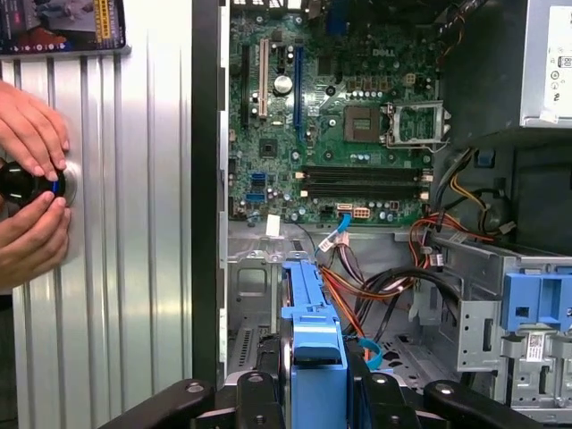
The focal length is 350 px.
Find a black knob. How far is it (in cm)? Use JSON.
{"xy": [21, 188], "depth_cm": 38.8}
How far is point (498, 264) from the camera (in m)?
0.297
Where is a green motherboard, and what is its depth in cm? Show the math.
Pixel: (310, 160)
Edge pixels: (329, 222), (335, 36)
Size in the image = √((335 - 329)² + (222 - 36)²) = 186 px
True size ≈ 21.9 cm
Distance = focal length · true size / size in the image = 350 · 21.9 / 186 = 41.2 cm
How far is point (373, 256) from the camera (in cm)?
44.8
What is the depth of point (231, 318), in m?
0.451
